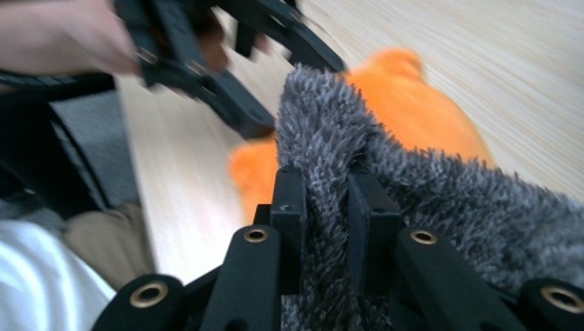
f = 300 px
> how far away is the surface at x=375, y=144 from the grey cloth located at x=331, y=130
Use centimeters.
1.6 cm
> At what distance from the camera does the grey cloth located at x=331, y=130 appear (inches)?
3.8 in
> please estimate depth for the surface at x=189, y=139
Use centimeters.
29.4 cm
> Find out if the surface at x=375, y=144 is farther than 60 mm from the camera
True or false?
true
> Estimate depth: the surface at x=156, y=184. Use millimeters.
265 mm
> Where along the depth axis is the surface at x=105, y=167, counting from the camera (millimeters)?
1243 mm
